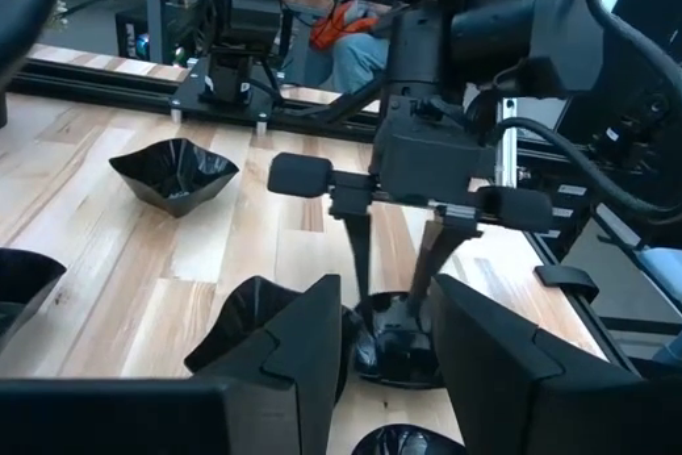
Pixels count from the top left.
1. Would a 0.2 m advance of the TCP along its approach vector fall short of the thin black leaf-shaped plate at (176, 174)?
yes
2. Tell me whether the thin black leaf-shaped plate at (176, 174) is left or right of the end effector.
Left!
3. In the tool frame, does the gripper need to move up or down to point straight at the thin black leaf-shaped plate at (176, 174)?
Down
